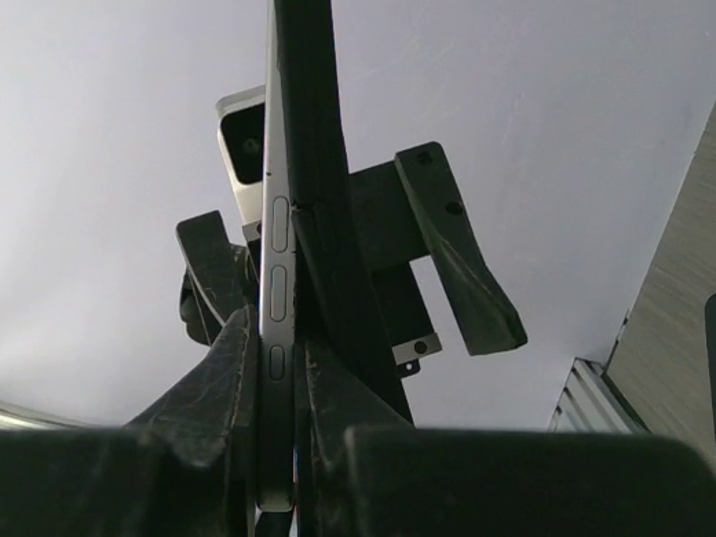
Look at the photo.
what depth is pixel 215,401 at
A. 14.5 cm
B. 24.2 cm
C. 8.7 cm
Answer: C
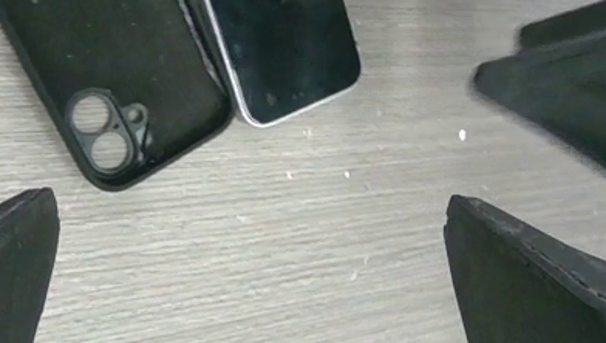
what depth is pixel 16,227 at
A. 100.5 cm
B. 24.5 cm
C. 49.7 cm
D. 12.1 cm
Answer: D
